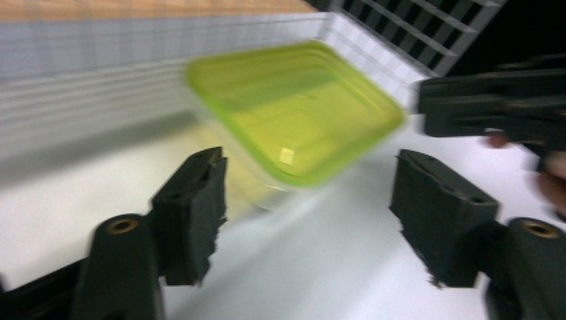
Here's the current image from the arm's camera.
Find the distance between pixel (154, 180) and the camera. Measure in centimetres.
The camera sees pixel (154, 180) at a depth of 17.5 centimetres.
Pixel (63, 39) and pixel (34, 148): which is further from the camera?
Out of pixel (63, 39) and pixel (34, 148), the one further from the camera is pixel (63, 39).
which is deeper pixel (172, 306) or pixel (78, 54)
Comparing pixel (78, 54) and pixel (172, 306), the more distant object is pixel (78, 54).
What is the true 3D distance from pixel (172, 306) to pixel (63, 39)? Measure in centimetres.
The direct distance between pixel (172, 306) and pixel (63, 39) works out to 22.4 centimetres.
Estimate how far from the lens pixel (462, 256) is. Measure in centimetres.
In camera coordinates, pixel (462, 256) has a depth of 7.4 centimetres.
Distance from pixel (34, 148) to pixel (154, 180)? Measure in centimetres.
Measured in 3D, the distance from pixel (154, 180) to pixel (34, 148) is 6.6 centimetres.
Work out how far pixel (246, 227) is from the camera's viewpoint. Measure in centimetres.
The range from the camera to pixel (246, 227) is 19.1 centimetres.
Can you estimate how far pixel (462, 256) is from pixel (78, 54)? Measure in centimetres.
Pixel (78, 54) and pixel (462, 256) are 27.5 centimetres apart.
